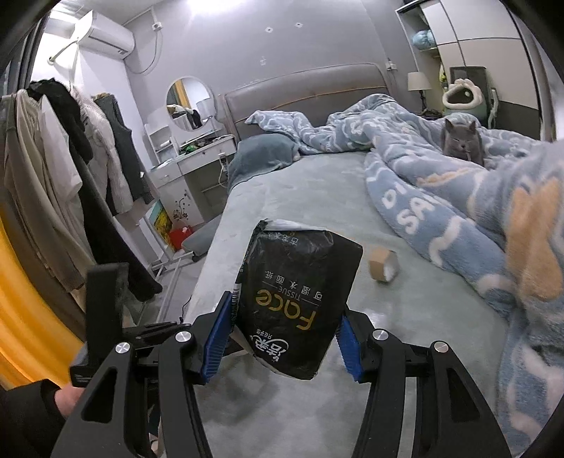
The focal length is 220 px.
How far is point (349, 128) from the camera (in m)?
0.82
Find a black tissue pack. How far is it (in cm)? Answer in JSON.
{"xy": [300, 303], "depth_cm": 9.7}
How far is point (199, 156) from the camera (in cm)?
151.5
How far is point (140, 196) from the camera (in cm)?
101.6
